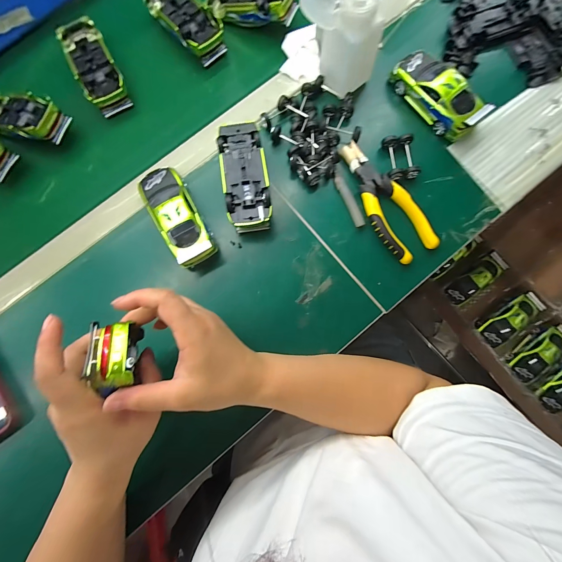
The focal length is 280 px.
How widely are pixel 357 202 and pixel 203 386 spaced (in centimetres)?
27.5

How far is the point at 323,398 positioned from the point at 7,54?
0.65m

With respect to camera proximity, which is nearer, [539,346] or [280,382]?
[280,382]

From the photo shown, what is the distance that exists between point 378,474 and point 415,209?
0.924ft

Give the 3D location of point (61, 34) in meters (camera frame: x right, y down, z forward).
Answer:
(-0.296, -0.331, 0.379)

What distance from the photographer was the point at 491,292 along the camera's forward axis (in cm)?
56.0

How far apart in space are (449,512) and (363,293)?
8.43 inches

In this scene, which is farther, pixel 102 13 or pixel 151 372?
pixel 102 13

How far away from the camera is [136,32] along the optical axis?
0.48 metres

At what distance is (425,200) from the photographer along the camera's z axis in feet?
1.18

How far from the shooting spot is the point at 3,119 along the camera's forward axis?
36.8 cm

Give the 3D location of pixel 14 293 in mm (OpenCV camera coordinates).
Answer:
(-334, 15, 353)

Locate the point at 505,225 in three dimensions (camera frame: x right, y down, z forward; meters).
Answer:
(0.491, -0.121, 0.614)

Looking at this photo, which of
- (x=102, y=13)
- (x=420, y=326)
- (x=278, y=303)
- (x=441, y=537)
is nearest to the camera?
(x=441, y=537)

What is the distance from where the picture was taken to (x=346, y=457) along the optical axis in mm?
266

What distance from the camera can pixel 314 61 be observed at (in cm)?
37.9

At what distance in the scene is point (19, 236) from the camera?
1.448ft

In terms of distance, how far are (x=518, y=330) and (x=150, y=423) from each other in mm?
622

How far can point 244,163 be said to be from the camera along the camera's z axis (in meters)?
0.33

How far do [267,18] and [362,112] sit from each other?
6.97 inches

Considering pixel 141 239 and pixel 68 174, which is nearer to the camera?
pixel 141 239

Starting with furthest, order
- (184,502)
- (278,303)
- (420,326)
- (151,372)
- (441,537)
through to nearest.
(420,326)
(184,502)
(278,303)
(151,372)
(441,537)

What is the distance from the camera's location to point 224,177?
0.33 metres
